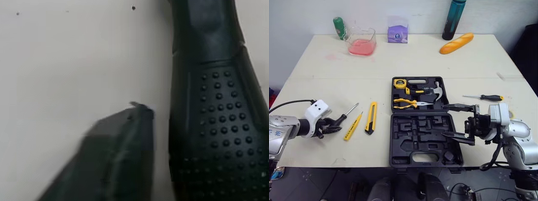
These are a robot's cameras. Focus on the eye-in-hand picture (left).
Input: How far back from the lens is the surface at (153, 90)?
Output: I'd estimate 0.10 meters.
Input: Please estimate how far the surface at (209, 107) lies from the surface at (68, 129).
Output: About 0.04 meters.
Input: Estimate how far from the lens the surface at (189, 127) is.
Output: About 0.09 meters from the camera.
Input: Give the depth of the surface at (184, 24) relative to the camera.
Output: Looks like 0.09 meters.
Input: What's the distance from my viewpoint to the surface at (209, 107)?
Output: Its depth is about 0.09 meters.
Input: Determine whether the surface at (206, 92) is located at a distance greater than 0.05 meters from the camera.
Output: Yep
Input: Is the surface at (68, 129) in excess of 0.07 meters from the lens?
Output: Yep
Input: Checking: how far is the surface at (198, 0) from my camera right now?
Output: Maybe 0.09 meters.
